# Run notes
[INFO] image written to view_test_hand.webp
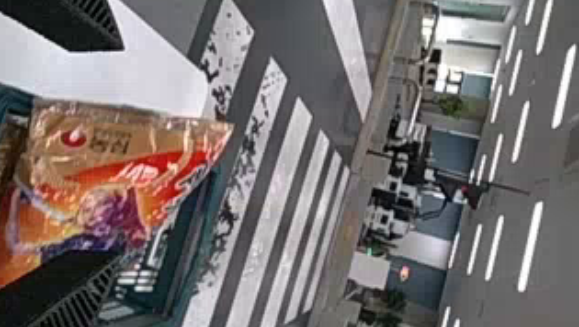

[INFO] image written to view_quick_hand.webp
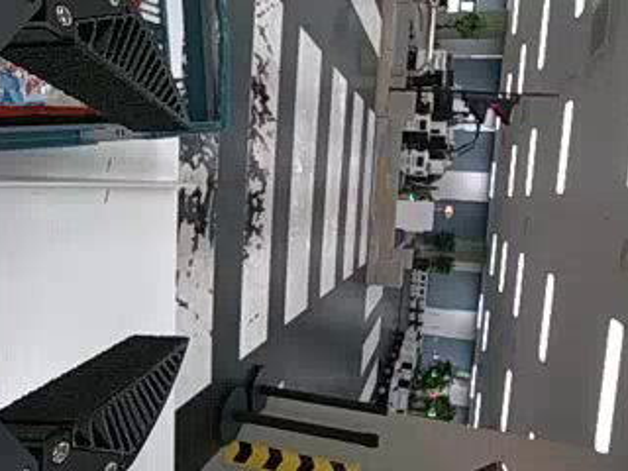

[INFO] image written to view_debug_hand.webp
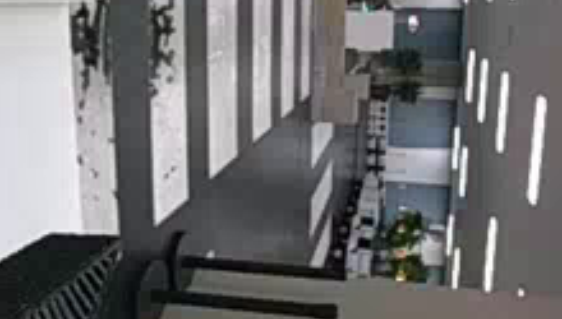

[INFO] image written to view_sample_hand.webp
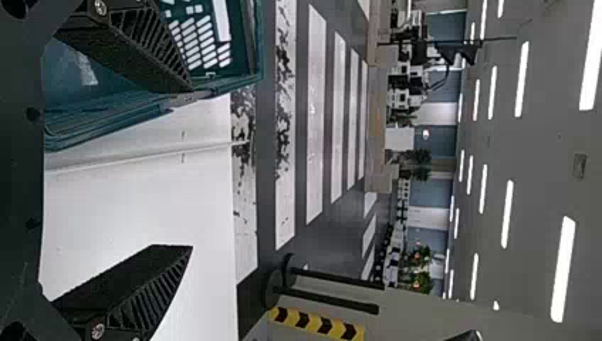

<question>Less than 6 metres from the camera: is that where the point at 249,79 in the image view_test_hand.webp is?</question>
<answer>Yes.</answer>
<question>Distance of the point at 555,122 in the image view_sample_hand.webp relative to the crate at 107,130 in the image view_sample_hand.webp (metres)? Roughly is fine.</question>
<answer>Looks like 5.0 metres.</answer>
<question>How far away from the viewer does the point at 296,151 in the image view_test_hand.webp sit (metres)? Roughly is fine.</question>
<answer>Approximately 3.7 metres.</answer>
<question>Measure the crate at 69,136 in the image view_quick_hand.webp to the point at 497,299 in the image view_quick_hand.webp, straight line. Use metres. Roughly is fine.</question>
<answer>11.5 metres or so.</answer>
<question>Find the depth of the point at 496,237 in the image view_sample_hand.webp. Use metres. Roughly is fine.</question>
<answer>6.3 metres or so.</answer>
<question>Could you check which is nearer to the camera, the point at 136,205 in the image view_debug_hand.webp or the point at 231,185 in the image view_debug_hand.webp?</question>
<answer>The point at 136,205 in the image view_debug_hand.webp is the nearer one.</answer>
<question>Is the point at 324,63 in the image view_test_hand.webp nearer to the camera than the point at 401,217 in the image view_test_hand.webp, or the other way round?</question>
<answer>The point at 324,63 in the image view_test_hand.webp.</answer>
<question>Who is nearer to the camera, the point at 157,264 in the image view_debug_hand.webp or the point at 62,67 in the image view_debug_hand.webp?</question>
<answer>The point at 62,67 in the image view_debug_hand.webp, I think.</answer>
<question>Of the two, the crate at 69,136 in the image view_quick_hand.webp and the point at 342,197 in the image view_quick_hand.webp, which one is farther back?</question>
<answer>The point at 342,197 in the image view_quick_hand.webp is the farther one.</answer>
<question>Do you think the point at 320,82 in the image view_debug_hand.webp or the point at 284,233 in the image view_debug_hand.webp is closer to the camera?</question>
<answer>Looks like the point at 284,233 in the image view_debug_hand.webp.</answer>
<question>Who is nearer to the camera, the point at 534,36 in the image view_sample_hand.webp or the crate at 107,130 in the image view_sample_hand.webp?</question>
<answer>Pretty sure it's the crate at 107,130 in the image view_sample_hand.webp.</answer>
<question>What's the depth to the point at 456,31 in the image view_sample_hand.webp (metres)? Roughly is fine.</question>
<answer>Estimated at 12.9 metres.</answer>
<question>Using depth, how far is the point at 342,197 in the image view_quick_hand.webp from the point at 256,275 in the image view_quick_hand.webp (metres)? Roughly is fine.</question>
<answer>Somewhere around 2.2 metres.</answer>
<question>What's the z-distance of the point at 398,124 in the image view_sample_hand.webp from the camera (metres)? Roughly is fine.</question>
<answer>The depth is 8.8 metres.</answer>
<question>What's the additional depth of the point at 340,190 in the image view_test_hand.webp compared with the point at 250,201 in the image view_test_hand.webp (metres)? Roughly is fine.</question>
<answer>Estimated 3.2 metres.</answer>
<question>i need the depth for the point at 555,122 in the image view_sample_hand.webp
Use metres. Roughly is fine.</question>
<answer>Its depth is about 3.9 metres.</answer>
